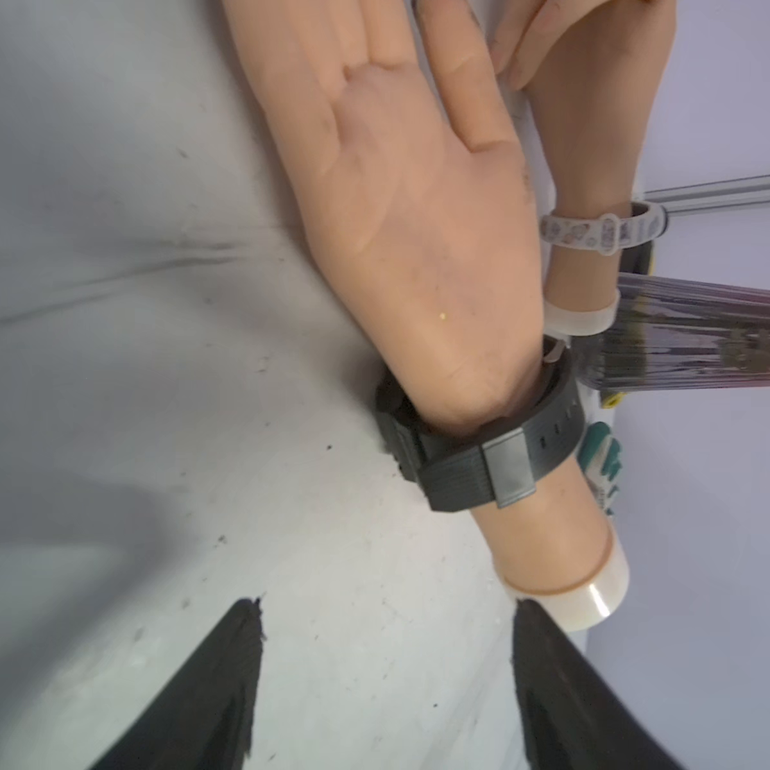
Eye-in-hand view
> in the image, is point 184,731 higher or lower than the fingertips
Lower
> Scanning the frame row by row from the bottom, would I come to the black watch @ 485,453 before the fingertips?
No
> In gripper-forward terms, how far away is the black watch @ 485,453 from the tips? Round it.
4 cm
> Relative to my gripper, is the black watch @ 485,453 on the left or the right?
Right
